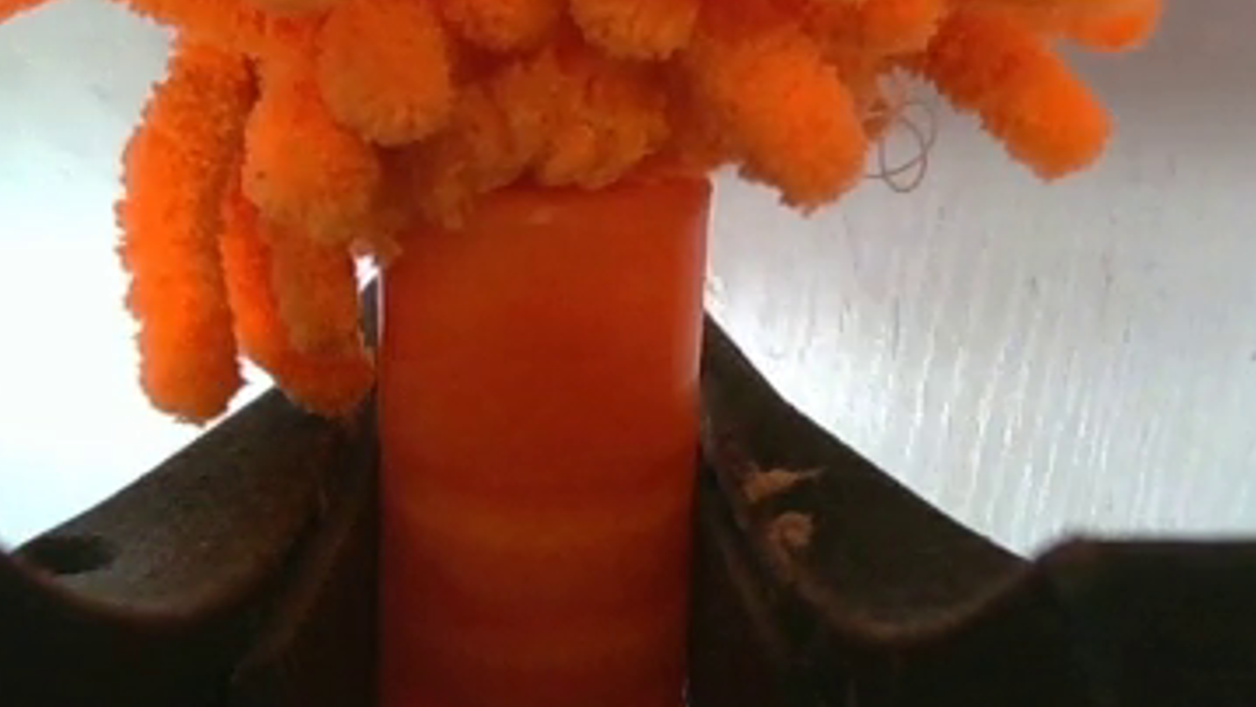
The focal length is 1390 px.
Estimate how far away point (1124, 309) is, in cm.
22.1
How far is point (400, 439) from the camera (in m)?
0.104
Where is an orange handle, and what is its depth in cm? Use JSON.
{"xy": [540, 327], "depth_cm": 9.9}
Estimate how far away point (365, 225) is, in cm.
9.1
